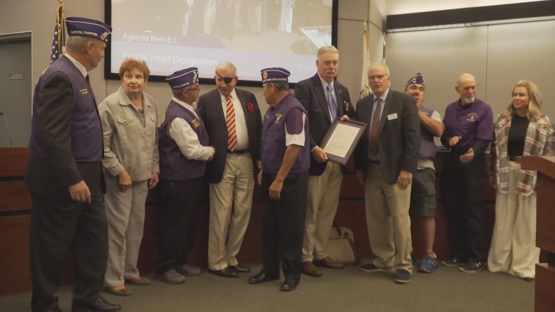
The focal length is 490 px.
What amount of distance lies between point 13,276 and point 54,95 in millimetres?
1499

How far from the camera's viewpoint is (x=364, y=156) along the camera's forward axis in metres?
3.91

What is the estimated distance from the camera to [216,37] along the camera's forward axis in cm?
553

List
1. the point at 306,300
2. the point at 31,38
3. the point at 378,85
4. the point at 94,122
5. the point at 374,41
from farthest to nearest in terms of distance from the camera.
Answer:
the point at 374,41, the point at 31,38, the point at 378,85, the point at 306,300, the point at 94,122

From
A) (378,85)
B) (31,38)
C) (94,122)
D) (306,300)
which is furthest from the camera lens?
(31,38)

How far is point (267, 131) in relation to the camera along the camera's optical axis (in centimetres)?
348

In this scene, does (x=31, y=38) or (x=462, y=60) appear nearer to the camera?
(x=31, y=38)

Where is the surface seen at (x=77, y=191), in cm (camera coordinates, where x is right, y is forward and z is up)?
(-97, 240, -17)

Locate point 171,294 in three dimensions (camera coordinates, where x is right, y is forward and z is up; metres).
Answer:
(-0.70, 3.26, -0.92)

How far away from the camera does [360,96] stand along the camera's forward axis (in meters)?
5.84

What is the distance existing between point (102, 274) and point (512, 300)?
2.59 meters

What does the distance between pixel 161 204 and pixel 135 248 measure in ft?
1.56

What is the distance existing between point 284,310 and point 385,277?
114 centimetres

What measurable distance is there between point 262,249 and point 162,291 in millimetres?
744

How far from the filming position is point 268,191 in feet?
11.4

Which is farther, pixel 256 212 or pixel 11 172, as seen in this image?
pixel 256 212

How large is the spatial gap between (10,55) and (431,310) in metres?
5.11

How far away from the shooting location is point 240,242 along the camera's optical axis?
383cm

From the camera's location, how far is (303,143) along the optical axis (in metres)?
3.27

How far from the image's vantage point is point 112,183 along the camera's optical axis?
320 centimetres

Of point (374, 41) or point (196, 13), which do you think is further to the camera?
point (374, 41)

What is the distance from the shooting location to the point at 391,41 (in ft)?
22.6

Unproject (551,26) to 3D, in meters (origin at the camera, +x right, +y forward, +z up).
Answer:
(3.32, 5.98, 1.57)
